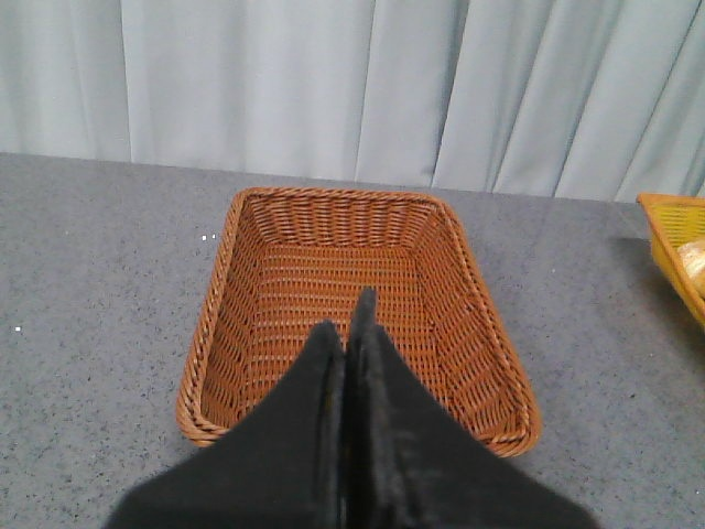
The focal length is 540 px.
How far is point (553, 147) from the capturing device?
0.790m

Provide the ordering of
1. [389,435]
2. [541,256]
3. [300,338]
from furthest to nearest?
1. [541,256]
2. [300,338]
3. [389,435]

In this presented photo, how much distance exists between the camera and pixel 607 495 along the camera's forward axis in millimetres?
402

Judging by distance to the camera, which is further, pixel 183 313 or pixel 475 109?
pixel 475 109

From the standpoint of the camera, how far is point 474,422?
41.5 centimetres

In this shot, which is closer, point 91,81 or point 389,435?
point 389,435

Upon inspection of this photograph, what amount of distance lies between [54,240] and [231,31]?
32.7 centimetres

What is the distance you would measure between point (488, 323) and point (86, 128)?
60.4 centimetres

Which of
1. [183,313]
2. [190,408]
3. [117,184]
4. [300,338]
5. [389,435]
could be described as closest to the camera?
[389,435]

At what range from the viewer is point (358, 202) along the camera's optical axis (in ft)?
2.017

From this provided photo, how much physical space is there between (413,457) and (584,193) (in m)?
0.837

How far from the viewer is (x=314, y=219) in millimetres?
617

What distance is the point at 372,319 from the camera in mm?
121

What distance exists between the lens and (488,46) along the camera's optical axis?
27.04 inches

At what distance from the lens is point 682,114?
75.9cm

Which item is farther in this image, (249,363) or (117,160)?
(117,160)

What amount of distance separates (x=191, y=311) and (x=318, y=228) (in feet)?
0.567

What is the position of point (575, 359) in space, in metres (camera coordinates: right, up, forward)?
(0.213, -0.115, 0.521)

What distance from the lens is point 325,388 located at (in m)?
0.091

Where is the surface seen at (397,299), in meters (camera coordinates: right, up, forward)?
(0.044, -0.060, 0.550)

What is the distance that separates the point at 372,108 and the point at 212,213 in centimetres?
25.5

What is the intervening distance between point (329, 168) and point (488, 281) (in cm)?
29.8

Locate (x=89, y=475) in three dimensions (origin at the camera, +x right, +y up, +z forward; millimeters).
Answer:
(-182, -162, 376)
